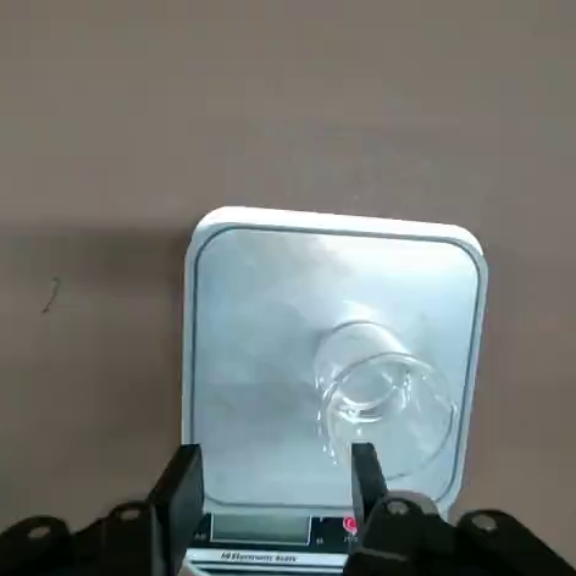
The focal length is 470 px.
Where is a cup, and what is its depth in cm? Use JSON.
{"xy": [385, 396], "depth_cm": 23.8}
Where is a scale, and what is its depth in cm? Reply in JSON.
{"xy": [280, 281], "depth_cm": 22.3}
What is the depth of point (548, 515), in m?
0.288
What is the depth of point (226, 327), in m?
0.223
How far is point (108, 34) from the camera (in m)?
0.228
